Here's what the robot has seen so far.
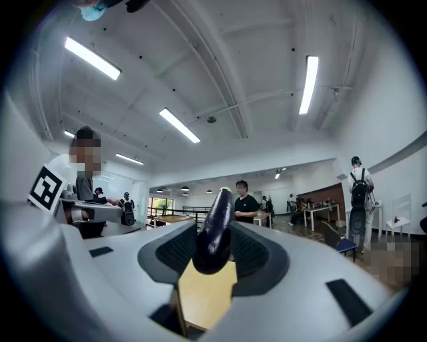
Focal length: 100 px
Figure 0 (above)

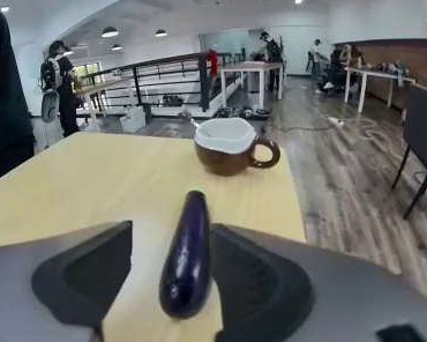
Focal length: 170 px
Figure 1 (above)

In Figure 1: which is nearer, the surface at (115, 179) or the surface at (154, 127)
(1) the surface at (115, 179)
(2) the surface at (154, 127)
1

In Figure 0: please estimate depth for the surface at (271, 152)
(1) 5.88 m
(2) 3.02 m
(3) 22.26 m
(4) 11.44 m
2

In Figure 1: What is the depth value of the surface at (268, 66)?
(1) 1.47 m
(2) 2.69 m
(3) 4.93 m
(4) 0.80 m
2

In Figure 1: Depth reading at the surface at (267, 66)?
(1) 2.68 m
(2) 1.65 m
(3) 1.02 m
1

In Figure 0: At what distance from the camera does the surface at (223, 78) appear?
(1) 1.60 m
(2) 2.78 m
1

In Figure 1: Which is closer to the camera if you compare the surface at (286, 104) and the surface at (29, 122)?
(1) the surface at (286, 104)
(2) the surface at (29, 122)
2

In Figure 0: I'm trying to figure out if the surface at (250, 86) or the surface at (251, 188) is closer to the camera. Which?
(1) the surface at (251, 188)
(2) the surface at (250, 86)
2

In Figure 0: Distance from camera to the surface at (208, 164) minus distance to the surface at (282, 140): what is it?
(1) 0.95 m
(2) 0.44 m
1

